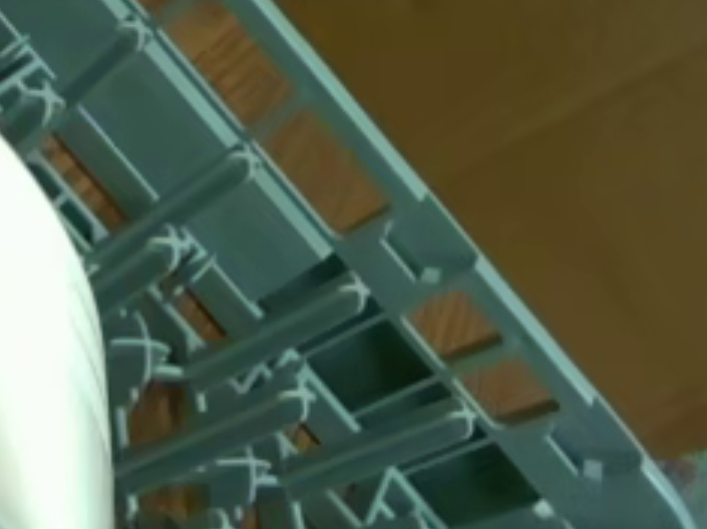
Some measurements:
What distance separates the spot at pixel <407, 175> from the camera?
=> 34.8cm.
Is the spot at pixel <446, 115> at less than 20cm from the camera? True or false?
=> False.
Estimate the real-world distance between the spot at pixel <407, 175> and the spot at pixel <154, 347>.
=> 10.4cm.
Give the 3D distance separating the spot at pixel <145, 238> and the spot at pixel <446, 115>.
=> 23.4cm.
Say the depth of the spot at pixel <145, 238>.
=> 33.8cm.
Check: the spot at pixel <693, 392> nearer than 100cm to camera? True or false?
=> True.
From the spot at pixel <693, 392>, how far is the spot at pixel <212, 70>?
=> 36.7cm.
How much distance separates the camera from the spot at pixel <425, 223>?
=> 35.6cm.
